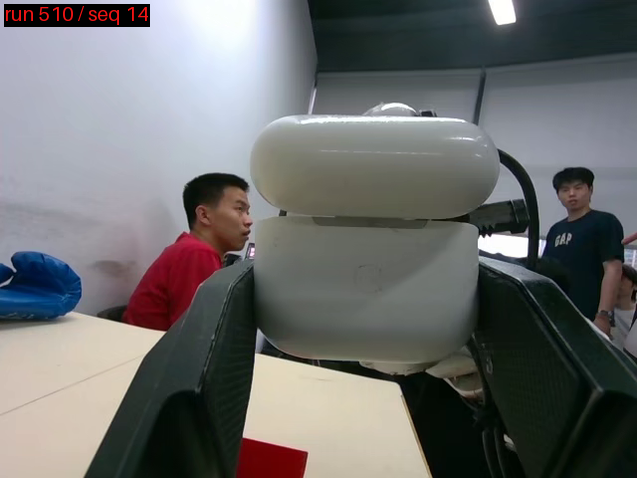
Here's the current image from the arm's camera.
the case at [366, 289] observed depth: 0.09 m
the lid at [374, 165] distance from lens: 0.08 m
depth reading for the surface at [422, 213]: 0.08 m
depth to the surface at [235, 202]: 1.22 m
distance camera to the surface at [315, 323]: 0.09 m
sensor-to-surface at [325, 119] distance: 0.08 m
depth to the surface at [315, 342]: 0.09 m
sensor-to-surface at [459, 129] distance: 0.08 m
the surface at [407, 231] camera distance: 0.09 m
